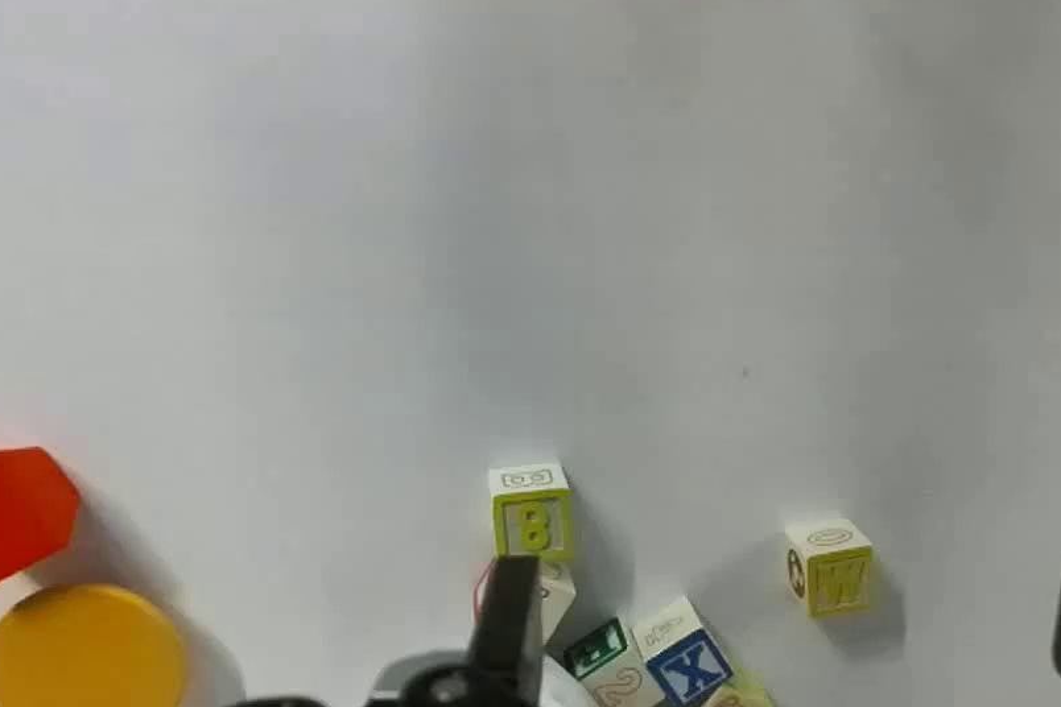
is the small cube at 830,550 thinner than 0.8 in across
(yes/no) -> No.
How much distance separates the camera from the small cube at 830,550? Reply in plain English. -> The range from the camera to the small cube at 830,550 is 40.6 cm.
